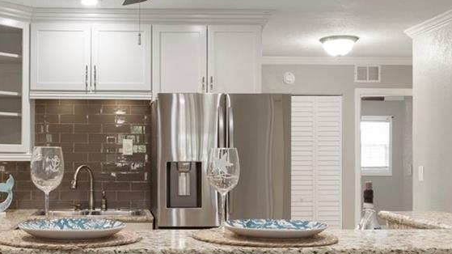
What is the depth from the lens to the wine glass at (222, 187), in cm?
164.0
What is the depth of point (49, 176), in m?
1.59
